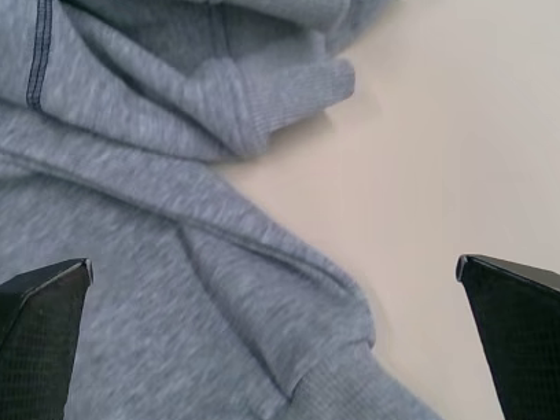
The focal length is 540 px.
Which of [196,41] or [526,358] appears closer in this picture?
[526,358]

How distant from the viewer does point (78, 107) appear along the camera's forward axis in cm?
18.5

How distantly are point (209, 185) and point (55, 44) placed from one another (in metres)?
0.07

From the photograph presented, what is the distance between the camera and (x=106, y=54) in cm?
19.8

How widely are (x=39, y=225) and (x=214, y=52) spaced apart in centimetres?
9.3

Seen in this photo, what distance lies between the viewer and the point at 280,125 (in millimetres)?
214

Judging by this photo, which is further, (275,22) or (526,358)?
(275,22)

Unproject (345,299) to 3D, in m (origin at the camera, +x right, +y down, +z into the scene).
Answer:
(0.022, 0.031, 0.193)

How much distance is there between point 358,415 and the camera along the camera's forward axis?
17.7 cm

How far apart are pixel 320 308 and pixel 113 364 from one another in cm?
7.2

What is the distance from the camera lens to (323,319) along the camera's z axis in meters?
0.19

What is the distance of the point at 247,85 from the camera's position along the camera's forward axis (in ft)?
0.69

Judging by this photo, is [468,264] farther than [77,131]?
No

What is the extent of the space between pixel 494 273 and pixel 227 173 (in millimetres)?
133

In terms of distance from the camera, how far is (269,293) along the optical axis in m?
0.19

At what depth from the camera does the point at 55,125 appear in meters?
0.18

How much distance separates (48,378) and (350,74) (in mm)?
183

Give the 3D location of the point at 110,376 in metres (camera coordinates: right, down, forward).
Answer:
(-0.055, 0.054, 0.169)

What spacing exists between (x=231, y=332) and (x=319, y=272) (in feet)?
0.12

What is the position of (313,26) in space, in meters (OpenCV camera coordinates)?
(0.013, -0.072, 0.216)

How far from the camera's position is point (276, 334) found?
0.602ft
